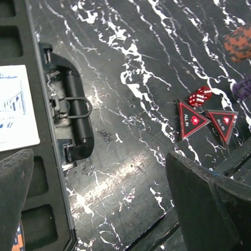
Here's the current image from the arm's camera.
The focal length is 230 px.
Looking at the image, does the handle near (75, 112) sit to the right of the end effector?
no
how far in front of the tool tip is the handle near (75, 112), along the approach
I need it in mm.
124 millimeters
